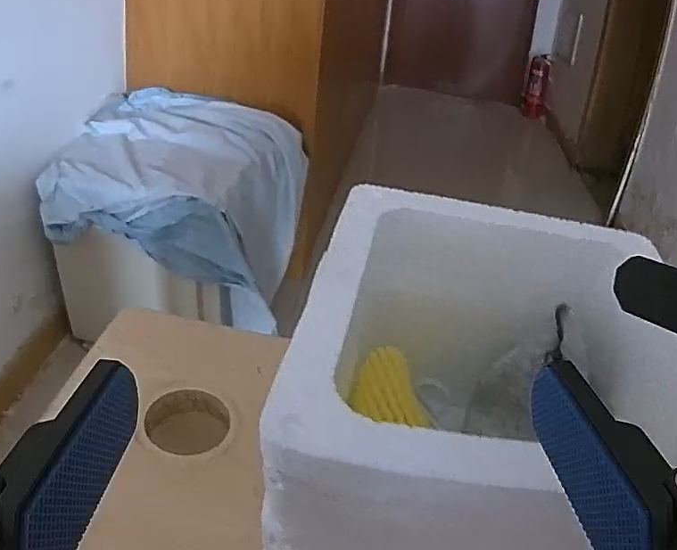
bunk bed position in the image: can't see any bunk bed
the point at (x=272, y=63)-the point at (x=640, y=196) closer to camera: the point at (x=272, y=63)
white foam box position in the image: (x=419, y=522)
